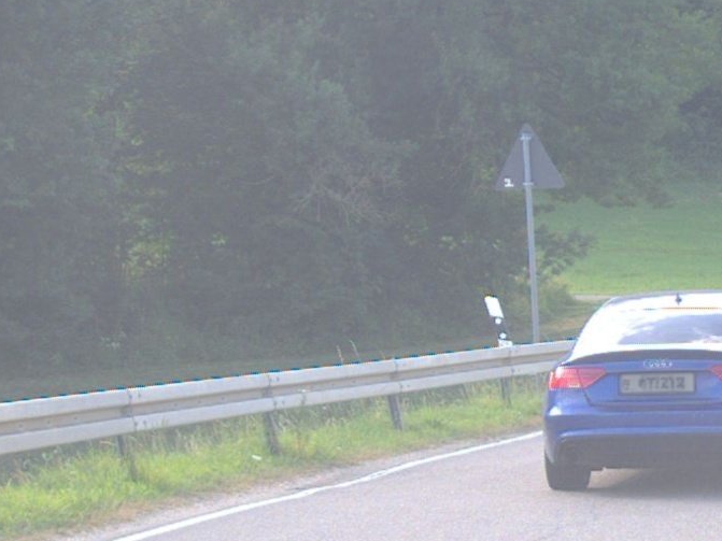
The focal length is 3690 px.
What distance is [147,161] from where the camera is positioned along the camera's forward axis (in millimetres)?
74025

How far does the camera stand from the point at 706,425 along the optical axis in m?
23.8

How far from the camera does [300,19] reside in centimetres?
7919

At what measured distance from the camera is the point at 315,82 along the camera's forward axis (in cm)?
7864
